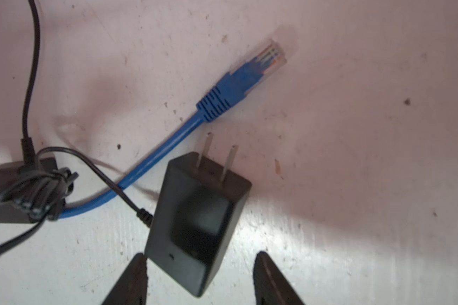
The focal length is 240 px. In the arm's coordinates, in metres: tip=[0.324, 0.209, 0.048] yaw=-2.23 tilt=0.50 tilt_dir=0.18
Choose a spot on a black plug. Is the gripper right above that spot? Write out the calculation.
Black plug: pixel (204, 192)
Going straight down, the gripper lands at: (199, 254)
Offset right in the picture: about 0.002 m
Offset up in the picture: about 0.025 m
Picture right, in the arm's axes = (cos(yaw), sin(yaw)) = (cos(-2.23), sin(-2.23)) = (-0.612, -0.790)
Picture up, in the arm's axes = (-sin(yaw), cos(yaw)) = (0.790, -0.612)
Move = offset right * picture right + offset up * picture up = 0.002 * (-0.612, -0.790) + 0.025 * (0.790, -0.612) = (0.019, -0.017) m
Target = tip + move = (0.324, 0.209) + (0.019, -0.017) = (0.343, 0.192) m
Length of the move = sqrt(0.019^2 + (-0.017)^2) = 0.025 m
Lined up (within 0.02 m)? 0.025 >= 0.02, so no
